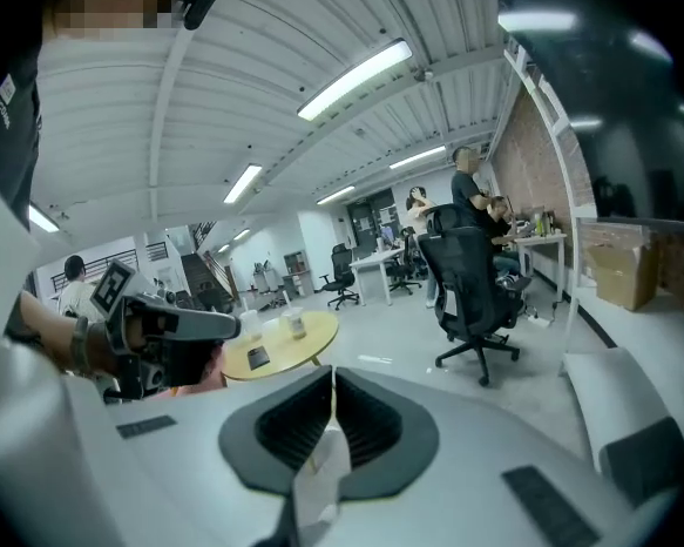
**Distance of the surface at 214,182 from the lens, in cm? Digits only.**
266.4

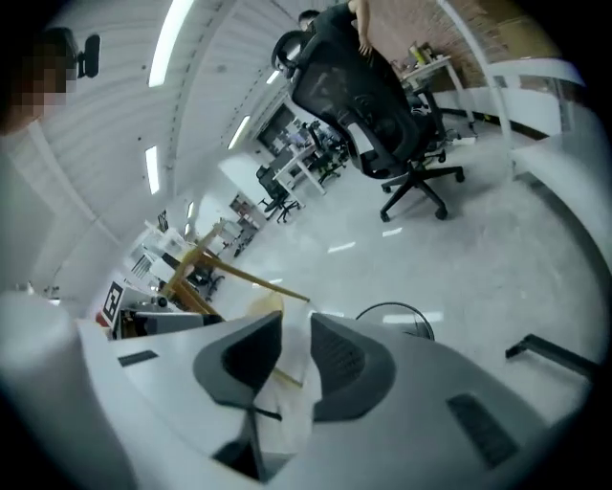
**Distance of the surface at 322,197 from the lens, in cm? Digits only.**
231.3

